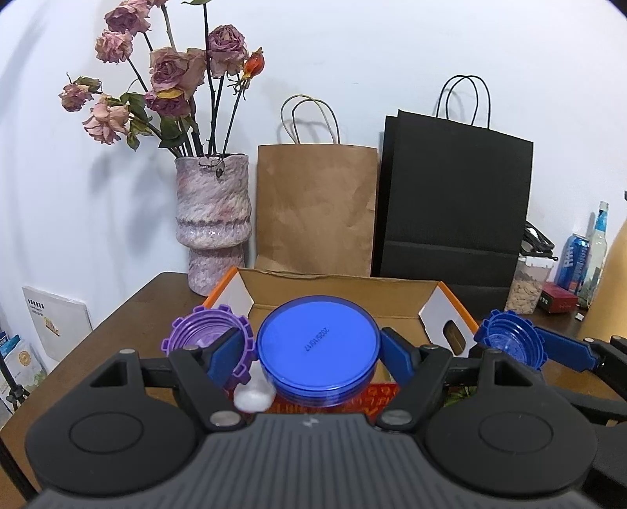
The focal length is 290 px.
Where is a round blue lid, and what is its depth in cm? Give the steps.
Location: (316, 342)
Opposite edges: (257, 343), (379, 343)
Apparent span = 379 - 257 = 122 px
Actual span ≈ 6.2 cm
Depth = focal length * actual span / apparent span = 290 * 6.2 / 122 = 14.7 cm
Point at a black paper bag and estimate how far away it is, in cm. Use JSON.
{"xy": [453, 197], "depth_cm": 40.2}
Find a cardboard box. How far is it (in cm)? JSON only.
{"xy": [419, 310], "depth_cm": 45.0}
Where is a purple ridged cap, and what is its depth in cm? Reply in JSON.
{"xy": [203, 325], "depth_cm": 15.2}
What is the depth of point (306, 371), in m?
0.13
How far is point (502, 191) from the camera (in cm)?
38.7
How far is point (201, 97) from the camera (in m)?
0.47
